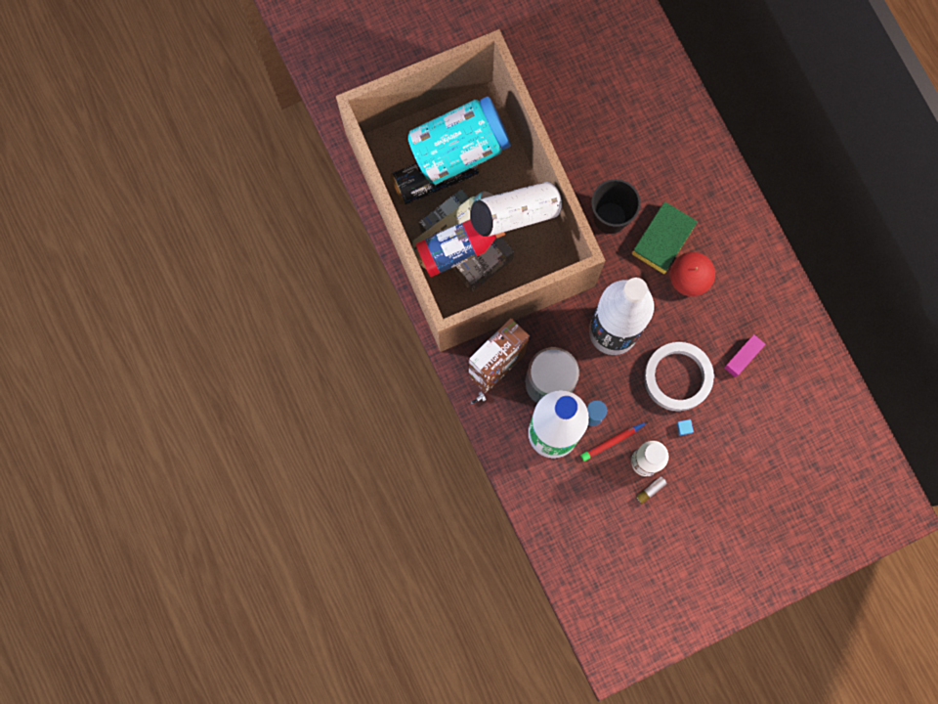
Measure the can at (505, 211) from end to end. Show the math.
Physical span ≈ 14.0 cm
Edges: (471, 221), (561, 196)
Apparent span = √((561 - 471)² + (221 - 196)²) = 93 px
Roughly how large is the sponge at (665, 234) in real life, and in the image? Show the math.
Physical span ≈ 9.5 cm
Edges: (648, 263), (680, 211)
Apparent span = √((680 - 648)² + (263 - 211)²) = 61 px
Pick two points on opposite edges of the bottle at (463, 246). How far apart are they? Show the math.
Physical span ≈ 5.4 cm
Edges: (454, 226), (469, 259)
Apparent span = √((469 - 454)² + (259 - 226)²) = 36 px
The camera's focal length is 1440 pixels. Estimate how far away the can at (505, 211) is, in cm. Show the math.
Depth = focal length × physical span / apparent span = 1440 × 14.0 / 93 = 216.8 cm
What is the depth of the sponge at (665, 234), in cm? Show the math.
Depth = focal length × physical span / apparent span = 1440 × 9.5 / 61 = 224.3 cm
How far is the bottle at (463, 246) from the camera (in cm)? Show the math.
Depth = focal length × physical span / apparent span = 1440 × 5.4 / 36 = 216.0 cm
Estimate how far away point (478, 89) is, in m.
2.279
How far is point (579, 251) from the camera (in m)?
2.152
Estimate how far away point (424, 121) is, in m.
2.270
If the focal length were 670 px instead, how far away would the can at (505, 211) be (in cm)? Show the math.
Depth = focal length × physical span / apparent span = 670 × 14.0 / 93 = 100.9 cm
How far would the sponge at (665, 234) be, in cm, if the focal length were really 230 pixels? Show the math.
Depth = focal length × physical span / apparent span = 230 × 9.5 / 61 = 35.8 cm
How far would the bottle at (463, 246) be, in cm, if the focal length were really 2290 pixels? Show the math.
Depth = focal length × physical span / apparent span = 2290 × 5.4 / 36 = 343.5 cm
